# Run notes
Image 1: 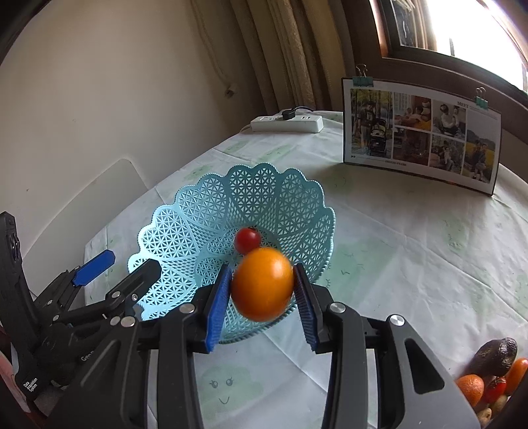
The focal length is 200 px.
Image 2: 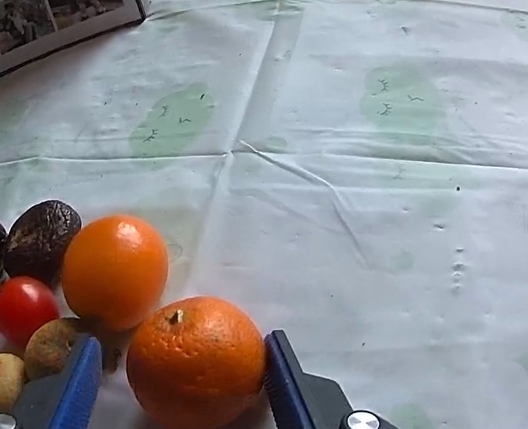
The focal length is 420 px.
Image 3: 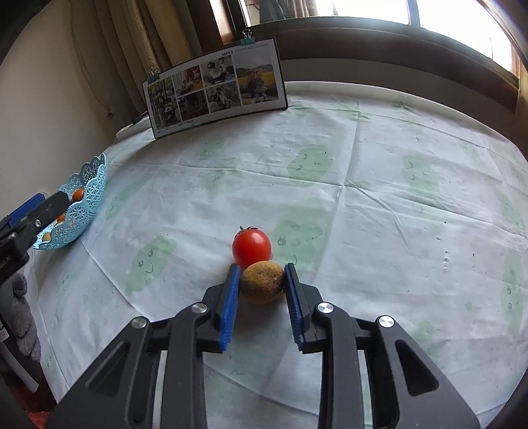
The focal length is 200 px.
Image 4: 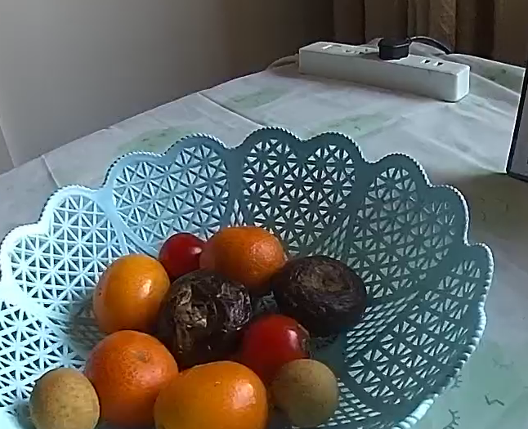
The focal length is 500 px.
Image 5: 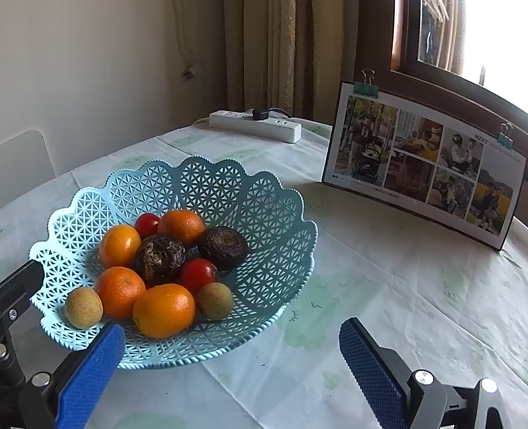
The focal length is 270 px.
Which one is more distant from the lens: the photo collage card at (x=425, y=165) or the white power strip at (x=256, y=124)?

The white power strip.

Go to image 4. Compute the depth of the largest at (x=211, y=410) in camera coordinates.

0.156 m.

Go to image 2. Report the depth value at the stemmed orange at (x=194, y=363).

0.099 m.

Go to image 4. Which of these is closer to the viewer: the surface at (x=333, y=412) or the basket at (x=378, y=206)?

The surface at (x=333, y=412).

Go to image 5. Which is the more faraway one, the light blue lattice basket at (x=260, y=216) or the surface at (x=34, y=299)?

The light blue lattice basket at (x=260, y=216).

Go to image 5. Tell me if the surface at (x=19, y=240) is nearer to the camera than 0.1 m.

No.

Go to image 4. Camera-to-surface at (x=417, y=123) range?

0.405 m.

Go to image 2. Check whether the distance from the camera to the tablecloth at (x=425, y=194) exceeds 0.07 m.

Yes.

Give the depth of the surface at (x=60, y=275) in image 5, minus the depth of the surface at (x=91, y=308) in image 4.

-0.080 m.

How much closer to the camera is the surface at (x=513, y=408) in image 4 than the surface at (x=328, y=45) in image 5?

0.454 m.

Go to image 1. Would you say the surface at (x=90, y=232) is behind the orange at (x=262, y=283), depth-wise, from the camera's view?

Yes.

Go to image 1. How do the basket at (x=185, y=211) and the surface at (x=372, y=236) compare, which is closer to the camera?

The surface at (x=372, y=236).

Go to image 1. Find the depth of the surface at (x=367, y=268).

0.176 m.

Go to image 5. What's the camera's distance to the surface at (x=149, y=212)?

0.234 m.

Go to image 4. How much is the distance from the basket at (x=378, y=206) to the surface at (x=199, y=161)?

0.104 m.

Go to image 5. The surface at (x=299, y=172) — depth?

0.378 m.

